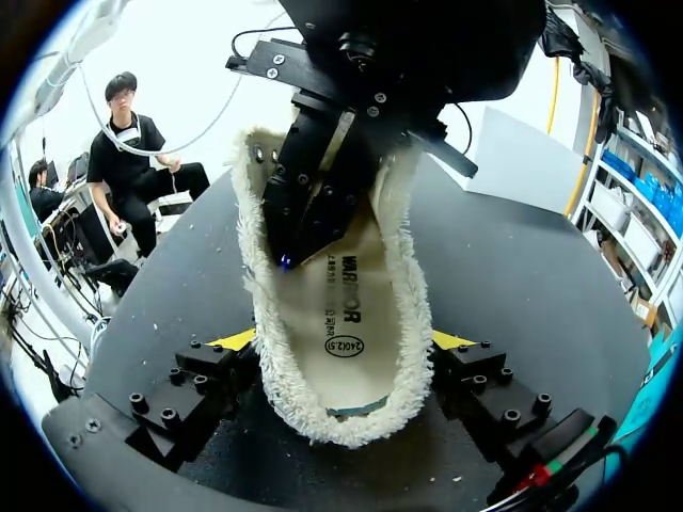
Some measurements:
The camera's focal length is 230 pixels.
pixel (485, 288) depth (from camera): 15.4 centimeters
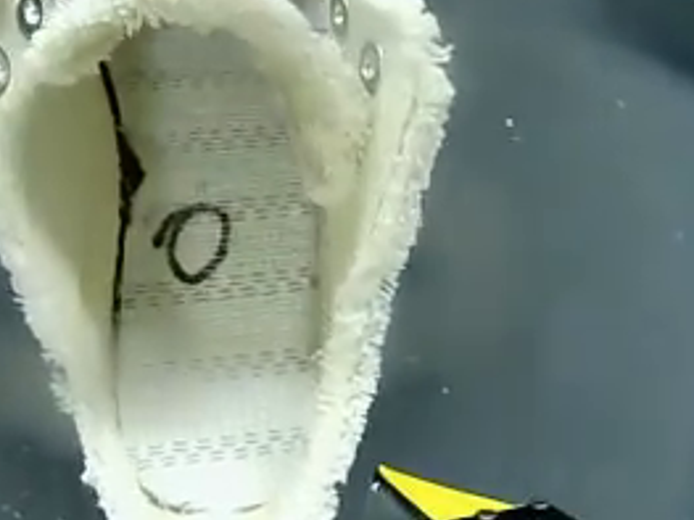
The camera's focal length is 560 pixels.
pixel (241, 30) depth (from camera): 8.5 centimeters
